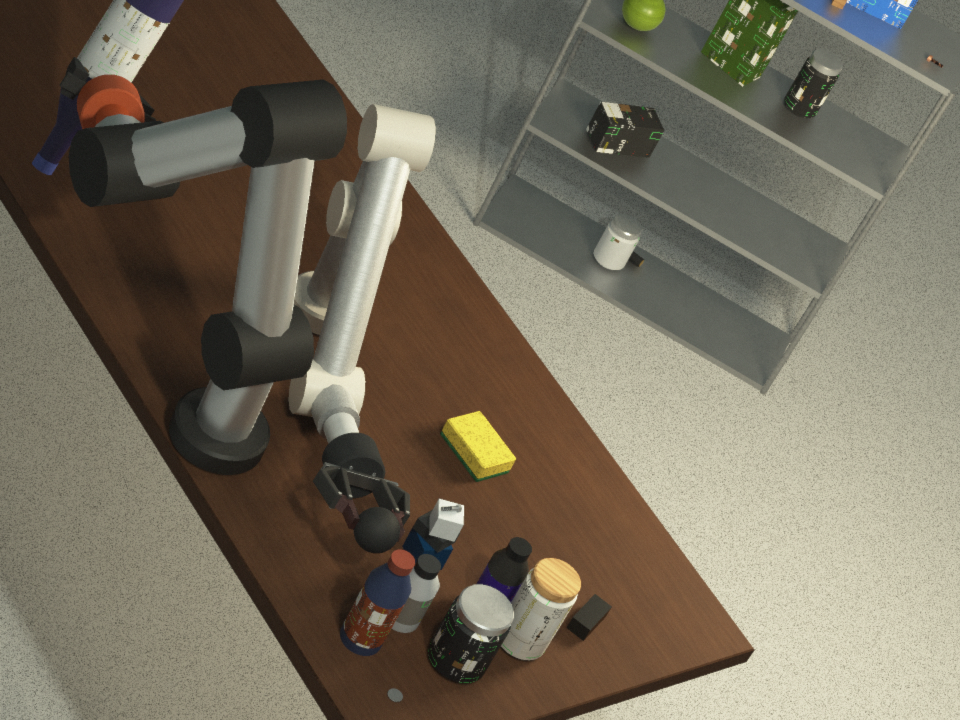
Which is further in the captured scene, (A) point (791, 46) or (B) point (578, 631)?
(A) point (791, 46)

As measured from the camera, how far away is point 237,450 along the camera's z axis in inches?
131.82

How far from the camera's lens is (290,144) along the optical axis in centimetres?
311.7

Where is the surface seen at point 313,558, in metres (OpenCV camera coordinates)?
(-0.206, 0.246, 3.316)

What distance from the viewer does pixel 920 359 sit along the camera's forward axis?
17.114 feet

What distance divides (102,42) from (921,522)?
2.038 metres

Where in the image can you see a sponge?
(477, 446)

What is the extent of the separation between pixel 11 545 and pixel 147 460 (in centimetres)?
31.2

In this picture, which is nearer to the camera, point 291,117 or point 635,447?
point 291,117

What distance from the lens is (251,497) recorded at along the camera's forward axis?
3.350 m

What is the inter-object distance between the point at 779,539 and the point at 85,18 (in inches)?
62.24

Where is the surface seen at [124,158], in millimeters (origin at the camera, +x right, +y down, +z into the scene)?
(-425, -241, 3197)

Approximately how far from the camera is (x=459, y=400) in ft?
11.877

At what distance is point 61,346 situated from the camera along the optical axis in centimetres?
437.2

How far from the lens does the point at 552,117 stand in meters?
4.874

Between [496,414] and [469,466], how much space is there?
0.130 m

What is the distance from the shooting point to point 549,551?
11.415 ft

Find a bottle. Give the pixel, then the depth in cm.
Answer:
(378,605), 317.3 cm

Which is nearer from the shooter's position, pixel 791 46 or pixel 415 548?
pixel 415 548
